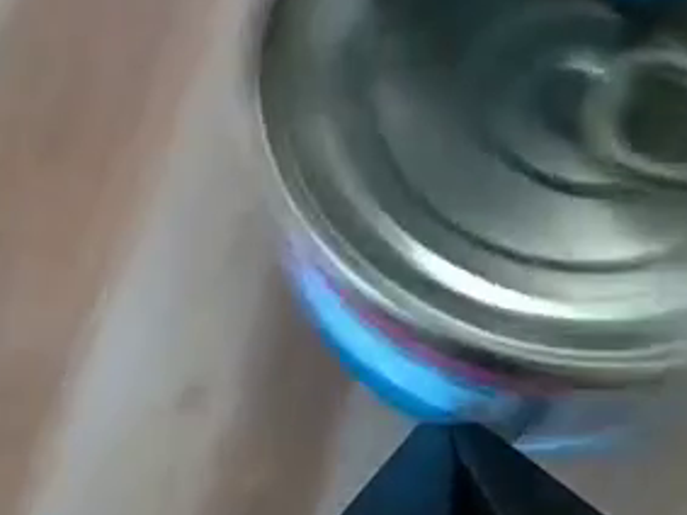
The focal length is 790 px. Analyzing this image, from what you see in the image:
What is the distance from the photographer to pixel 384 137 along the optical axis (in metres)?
0.102

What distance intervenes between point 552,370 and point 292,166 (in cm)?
4.0

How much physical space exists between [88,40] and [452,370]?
4.41 inches

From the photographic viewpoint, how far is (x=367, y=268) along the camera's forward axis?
94 millimetres

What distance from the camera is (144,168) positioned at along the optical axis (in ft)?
0.494

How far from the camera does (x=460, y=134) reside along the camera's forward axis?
103mm

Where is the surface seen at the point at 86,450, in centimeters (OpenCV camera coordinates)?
(-4.1, 3.1, 12.4)

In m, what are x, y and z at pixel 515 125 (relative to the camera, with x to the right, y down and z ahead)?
(0.022, -0.017, 0.103)

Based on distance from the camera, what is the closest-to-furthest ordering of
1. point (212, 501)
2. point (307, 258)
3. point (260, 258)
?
point (307, 258), point (212, 501), point (260, 258)

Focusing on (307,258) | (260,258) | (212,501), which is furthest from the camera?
(260,258)

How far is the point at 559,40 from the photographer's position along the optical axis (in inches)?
4.23

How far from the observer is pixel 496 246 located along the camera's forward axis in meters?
0.096

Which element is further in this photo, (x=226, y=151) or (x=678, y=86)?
(x=226, y=151)

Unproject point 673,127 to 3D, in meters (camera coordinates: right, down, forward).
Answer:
(0.043, -0.017, 0.102)

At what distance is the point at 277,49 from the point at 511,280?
0.042 metres

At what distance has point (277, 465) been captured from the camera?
12.3cm

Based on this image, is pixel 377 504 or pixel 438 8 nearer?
pixel 377 504

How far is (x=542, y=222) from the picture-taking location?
98mm

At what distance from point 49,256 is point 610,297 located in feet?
0.317

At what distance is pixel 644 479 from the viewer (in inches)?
4.61

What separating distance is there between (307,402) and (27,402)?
4.5 cm

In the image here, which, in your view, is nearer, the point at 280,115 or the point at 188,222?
the point at 280,115

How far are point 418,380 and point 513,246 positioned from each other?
2.1 cm
